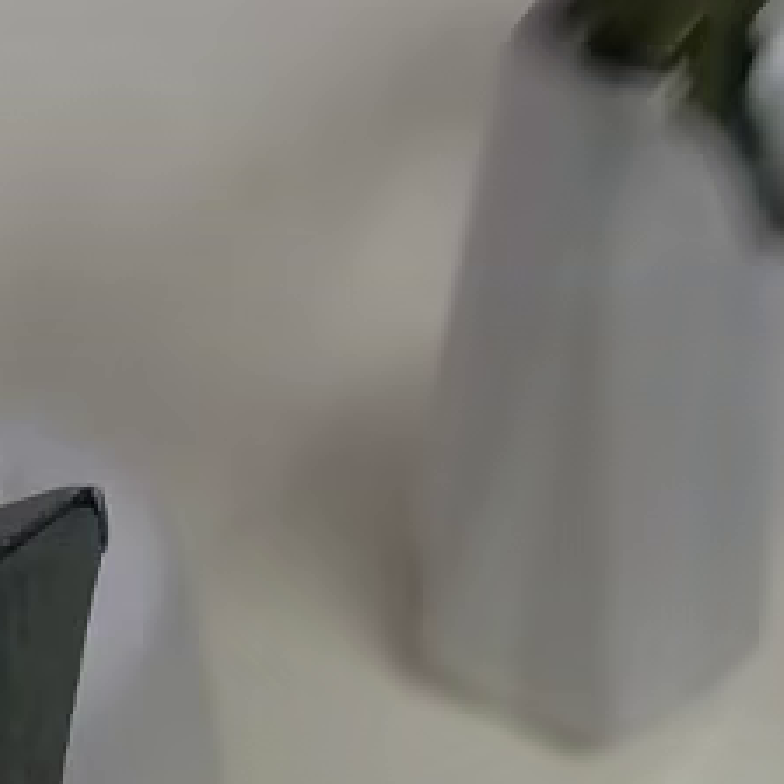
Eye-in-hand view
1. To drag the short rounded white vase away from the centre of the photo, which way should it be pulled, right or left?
right
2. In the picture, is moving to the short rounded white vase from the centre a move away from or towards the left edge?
away from
